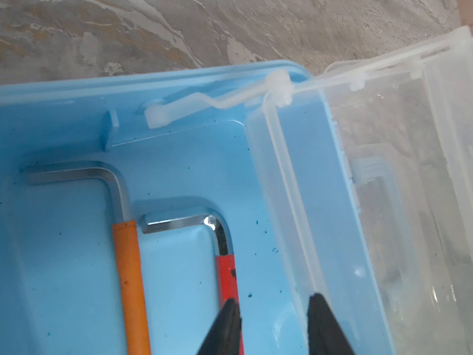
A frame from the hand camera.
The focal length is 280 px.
**Looking at this frame, should the TCP go left to align with the red-handled hex key at x=226, y=274?
(A) Yes
(B) No**
A

**In this wrist-cam shot, is the orange-handled hex key at x=130, y=284 right of the fingers?
(A) Yes
(B) No**
B

**In the approach direction, what's the distance between the fingertips and the orange-handled hex key at x=130, y=284?
(A) 0.038 meters
(B) 0.055 meters**
A

**how far is the red-handled hex key at x=226, y=274 in front of gripper along the direction its pointing
(A) 0.031 meters
(B) 0.060 meters**
B

